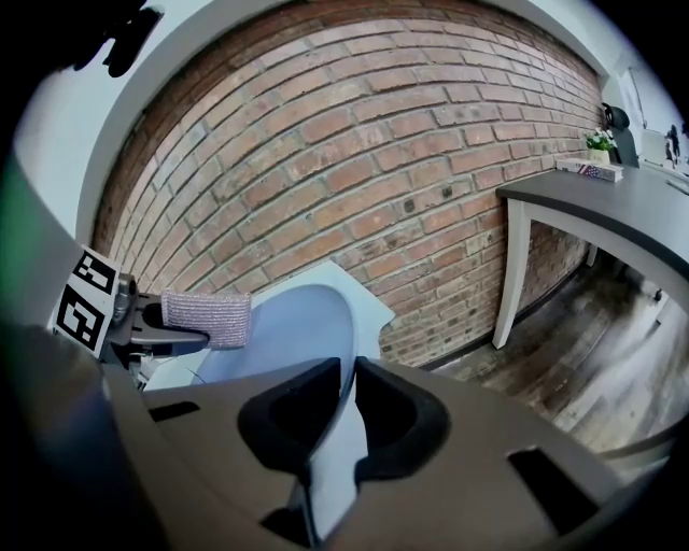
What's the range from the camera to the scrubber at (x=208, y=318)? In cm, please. 17.6cm.
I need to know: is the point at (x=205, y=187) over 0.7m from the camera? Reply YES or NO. NO.
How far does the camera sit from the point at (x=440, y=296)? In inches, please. 19.2in.
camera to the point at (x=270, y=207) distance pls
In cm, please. 33.8cm.
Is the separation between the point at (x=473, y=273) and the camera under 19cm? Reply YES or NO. NO.
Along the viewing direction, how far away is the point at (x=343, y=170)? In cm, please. 31.2cm.
